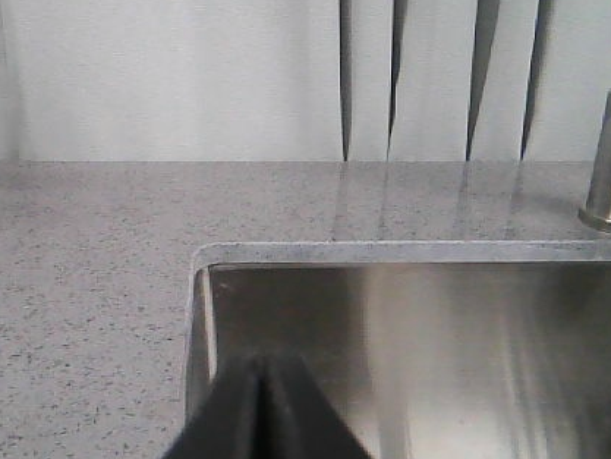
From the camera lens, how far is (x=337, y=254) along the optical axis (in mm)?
464

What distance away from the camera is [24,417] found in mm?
297

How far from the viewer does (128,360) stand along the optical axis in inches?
13.43

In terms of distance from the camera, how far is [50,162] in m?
0.61

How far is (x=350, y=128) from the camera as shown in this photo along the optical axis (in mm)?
648

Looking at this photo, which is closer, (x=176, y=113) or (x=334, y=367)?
(x=334, y=367)

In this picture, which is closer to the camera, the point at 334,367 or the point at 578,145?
the point at 334,367

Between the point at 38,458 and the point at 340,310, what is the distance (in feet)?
0.79

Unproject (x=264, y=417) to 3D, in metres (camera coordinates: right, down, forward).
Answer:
(-0.005, 0.024, 0.093)

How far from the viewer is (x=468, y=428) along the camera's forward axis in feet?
1.76

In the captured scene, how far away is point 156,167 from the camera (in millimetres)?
610

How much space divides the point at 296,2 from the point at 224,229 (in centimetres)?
22.8

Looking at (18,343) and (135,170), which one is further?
(135,170)

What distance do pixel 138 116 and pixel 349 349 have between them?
27.9 cm

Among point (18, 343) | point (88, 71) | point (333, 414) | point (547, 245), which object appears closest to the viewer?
point (333, 414)

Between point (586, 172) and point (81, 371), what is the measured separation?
1.553ft

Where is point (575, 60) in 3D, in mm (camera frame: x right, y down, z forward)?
(228, -144, 625)

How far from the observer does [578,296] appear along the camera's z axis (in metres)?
0.49

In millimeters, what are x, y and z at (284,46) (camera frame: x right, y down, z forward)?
(-18, -159, 617)

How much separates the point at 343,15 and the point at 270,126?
0.11 m

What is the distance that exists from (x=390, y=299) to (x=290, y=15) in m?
0.27

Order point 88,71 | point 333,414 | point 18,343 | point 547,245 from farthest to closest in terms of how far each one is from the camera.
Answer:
point 88,71 > point 547,245 > point 18,343 > point 333,414

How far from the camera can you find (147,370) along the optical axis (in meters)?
0.33
